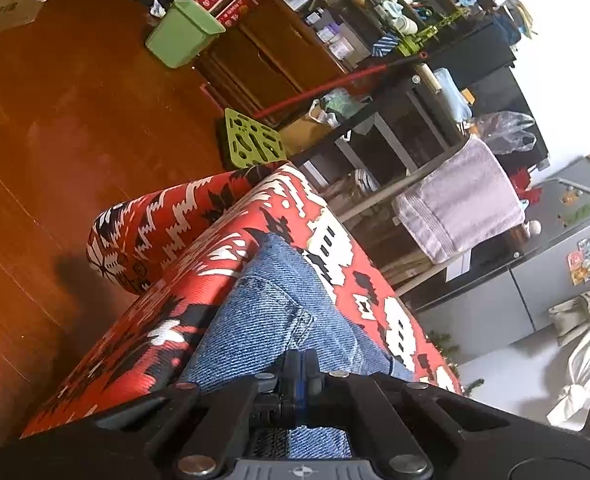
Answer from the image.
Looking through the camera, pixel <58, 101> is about 776 mm away.
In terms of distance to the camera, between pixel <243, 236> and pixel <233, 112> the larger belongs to pixel <233, 112>.
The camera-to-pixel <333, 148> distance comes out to 1755 mm.
